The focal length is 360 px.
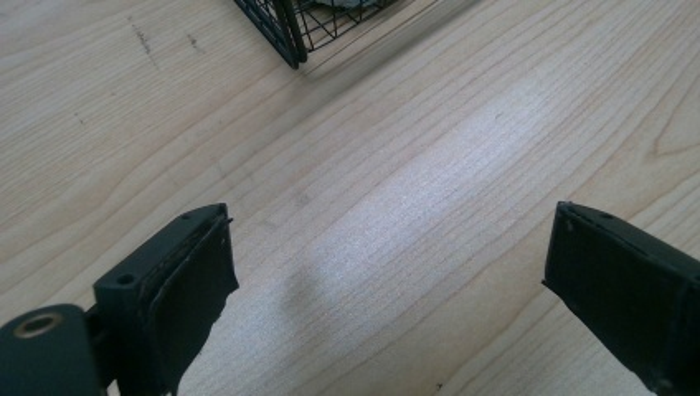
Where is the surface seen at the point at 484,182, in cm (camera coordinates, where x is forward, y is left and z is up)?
(13.9, -5.2, 0.6)

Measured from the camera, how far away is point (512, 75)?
0.502 feet

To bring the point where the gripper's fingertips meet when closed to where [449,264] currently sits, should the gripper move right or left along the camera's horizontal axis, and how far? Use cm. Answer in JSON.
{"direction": "right", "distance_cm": 2.7}

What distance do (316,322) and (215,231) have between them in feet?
0.20

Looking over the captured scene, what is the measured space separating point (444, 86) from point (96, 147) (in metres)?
0.16

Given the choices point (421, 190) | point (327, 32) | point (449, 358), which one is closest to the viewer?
point (449, 358)

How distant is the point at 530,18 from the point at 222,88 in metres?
0.14

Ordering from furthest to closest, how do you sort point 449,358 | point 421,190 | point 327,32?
point 327,32 → point 421,190 → point 449,358

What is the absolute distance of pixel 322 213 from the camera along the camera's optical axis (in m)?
0.14

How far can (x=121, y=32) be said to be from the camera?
0.600 ft

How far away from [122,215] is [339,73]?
111mm

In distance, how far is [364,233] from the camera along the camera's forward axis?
0.14 metres

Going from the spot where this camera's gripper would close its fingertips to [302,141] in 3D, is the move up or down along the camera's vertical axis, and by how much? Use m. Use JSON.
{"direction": "up", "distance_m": 0.032}

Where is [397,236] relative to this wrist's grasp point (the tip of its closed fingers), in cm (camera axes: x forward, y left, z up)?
(2.2, -0.8, -0.7)

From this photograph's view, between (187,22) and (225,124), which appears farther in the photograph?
(187,22)

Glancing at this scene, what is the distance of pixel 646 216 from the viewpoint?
128 mm

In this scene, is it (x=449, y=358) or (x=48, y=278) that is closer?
(x=449, y=358)

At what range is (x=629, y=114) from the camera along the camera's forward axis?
0.465 ft

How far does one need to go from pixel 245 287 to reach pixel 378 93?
0.320 ft

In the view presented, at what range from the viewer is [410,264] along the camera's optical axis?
5.18 inches

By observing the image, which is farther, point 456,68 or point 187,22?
point 187,22

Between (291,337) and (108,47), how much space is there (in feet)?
0.56

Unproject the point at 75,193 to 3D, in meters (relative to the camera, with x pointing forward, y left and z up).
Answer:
(0.154, 0.119, 0.002)

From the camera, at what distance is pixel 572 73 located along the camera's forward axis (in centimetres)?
15.1

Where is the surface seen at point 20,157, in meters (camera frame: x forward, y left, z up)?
(0.163, 0.151, 0.019)

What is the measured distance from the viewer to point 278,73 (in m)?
0.17

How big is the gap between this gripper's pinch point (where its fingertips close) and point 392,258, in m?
0.03
